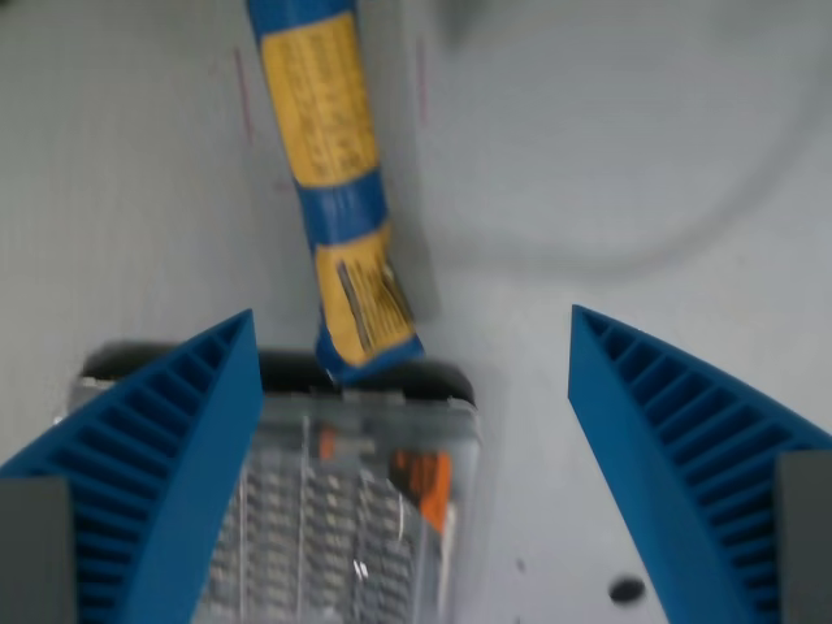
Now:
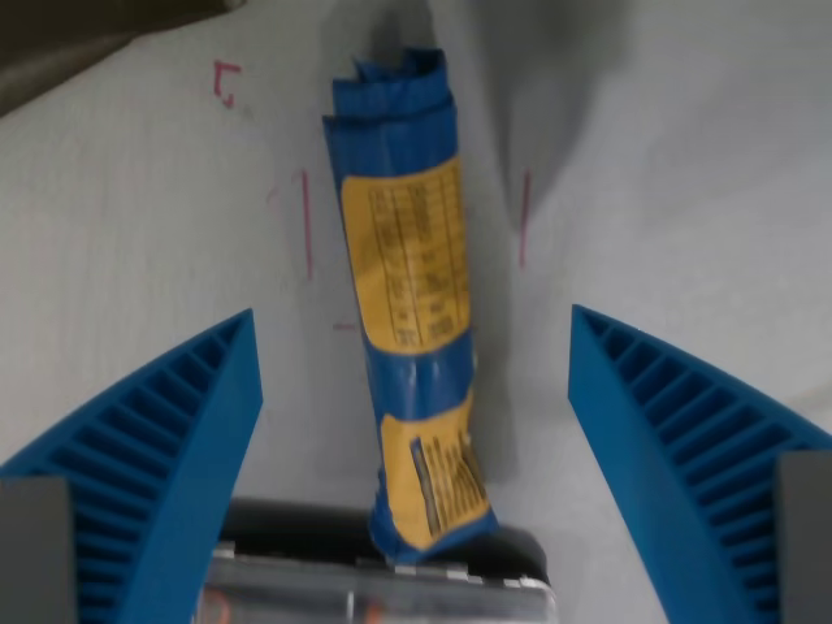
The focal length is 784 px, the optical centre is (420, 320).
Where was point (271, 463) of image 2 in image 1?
[232, 313]
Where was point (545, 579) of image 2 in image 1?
[470, 402]
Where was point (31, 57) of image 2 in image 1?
out of view
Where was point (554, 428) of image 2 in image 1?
[467, 268]
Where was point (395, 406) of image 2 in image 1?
[322, 234]
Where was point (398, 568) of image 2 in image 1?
[346, 396]
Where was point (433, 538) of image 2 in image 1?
[366, 354]
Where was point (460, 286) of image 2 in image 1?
[364, 128]
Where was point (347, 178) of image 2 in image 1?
[263, 36]
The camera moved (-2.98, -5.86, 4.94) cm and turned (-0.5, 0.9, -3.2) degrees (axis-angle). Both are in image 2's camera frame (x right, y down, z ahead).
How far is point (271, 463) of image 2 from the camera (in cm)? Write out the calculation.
Match in image 1: (232, 313)
Lens distortion: small
Without the rotation = (232, 313) rotated by (0.5, -0.9, 3.2) degrees = (220, 295)
Shift in y = 295 - 463 = -168 px
Pixels from centre = 295 - 320 = -25 px
Depth = (focal length * move down - pixels from centre * move ahead) / shift = (784 * (-5.86) - (-25) * 4.94) / (-168) = (-4594.24 - (-123.5)) / (-168) = -4470.74 / (-168) = 26.6 cm
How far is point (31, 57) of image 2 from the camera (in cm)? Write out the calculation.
Match in image 1: out of view, so can't triangulate
Depth: about 21.0 cm
